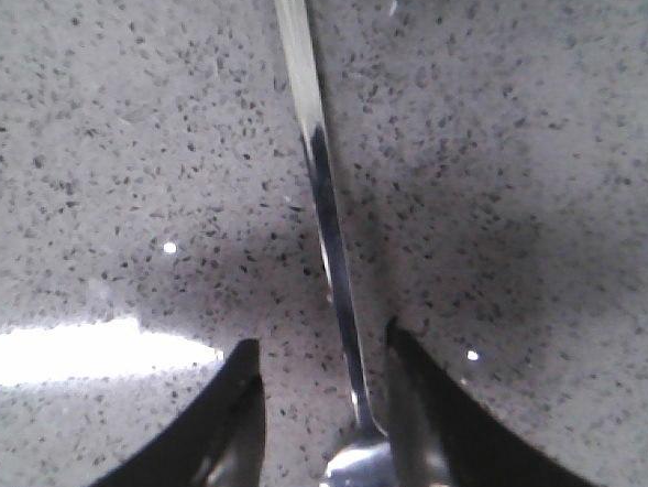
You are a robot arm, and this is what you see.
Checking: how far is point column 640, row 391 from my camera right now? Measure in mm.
176
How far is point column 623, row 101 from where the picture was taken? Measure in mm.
166
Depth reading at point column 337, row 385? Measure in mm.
168
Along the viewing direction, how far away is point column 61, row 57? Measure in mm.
152
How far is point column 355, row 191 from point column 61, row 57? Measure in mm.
93
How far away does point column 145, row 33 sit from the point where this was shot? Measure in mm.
153
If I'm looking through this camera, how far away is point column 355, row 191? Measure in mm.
162
